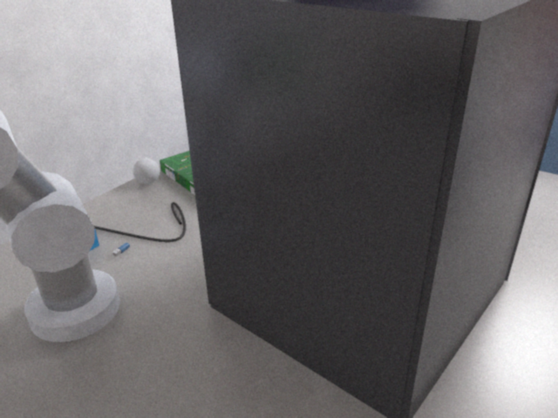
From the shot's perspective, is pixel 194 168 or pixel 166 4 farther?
pixel 166 4

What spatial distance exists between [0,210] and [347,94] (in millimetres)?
434

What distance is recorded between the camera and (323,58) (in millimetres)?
420

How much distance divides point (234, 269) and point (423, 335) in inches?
10.38

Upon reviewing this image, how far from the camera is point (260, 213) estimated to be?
56.4 centimetres

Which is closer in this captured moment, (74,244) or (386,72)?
(386,72)

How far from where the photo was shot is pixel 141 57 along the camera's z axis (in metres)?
1.293

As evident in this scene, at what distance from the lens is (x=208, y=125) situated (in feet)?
1.833

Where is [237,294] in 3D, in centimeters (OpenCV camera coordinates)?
(-5.7, 11.8, 66.9)

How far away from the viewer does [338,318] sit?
1.804 ft

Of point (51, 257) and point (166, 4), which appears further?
point (166, 4)

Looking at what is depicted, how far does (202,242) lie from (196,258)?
168mm

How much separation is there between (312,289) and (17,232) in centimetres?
35.4

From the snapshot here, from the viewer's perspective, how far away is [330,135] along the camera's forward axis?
44.9 centimetres

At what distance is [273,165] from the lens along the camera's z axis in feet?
1.694

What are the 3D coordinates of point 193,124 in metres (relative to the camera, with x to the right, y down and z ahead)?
(-0.101, -0.099, 0.577)

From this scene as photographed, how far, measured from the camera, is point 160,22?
1312 mm
